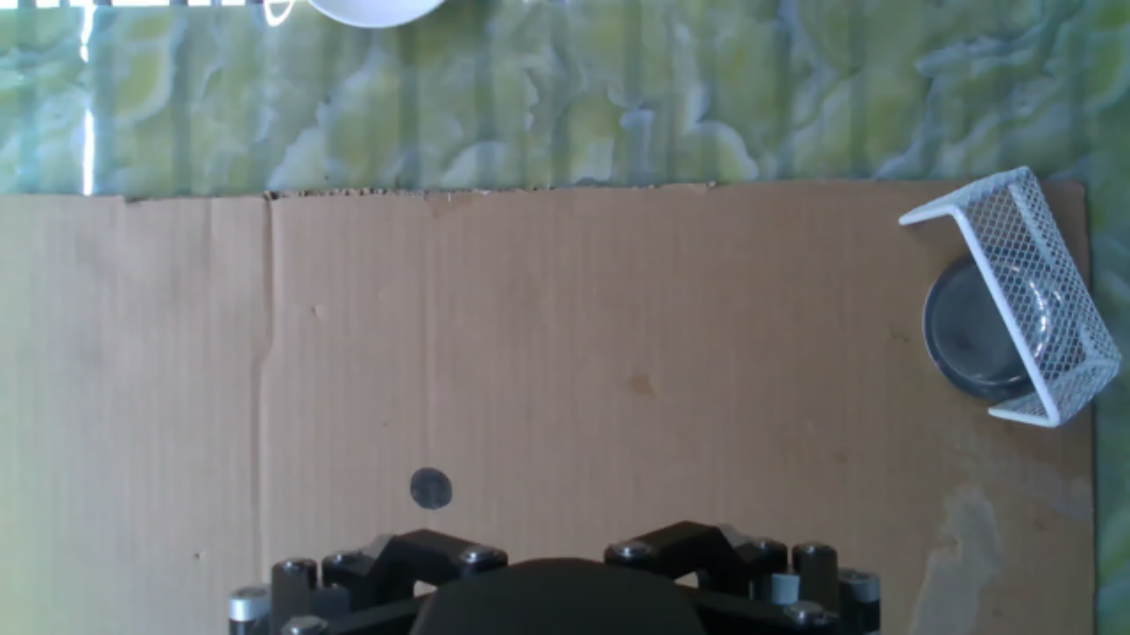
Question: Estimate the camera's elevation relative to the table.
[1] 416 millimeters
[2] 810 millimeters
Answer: [1]

